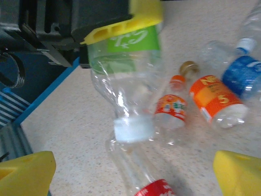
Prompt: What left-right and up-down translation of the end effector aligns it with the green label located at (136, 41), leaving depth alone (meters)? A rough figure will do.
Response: Right by 0.00 metres, up by 0.06 metres

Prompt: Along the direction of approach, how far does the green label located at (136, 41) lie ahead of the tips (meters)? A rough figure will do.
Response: Approximately 0.05 metres

